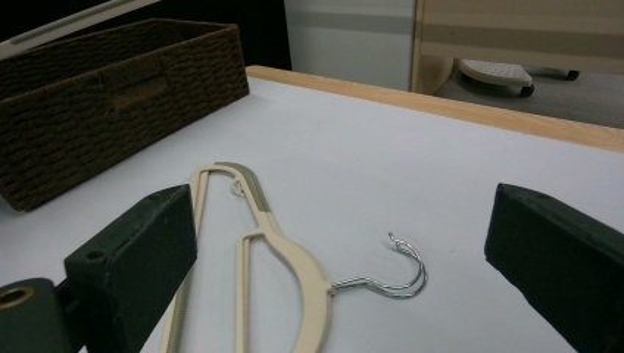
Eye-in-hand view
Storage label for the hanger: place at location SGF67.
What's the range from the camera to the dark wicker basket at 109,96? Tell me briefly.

About 16.0 inches from the camera.

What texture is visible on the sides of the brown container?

A woven texture

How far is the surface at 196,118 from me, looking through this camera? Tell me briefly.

Close to 20.3 inches.

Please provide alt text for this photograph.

A clothes hanger lies on a white table near a basket, with dark gripper fingers visible at either side.

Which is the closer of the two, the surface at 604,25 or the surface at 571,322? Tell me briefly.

The surface at 571,322 is the nearer one.

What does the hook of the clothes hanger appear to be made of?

The hook appears to be made of shiny metal.

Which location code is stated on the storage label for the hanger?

SGF67

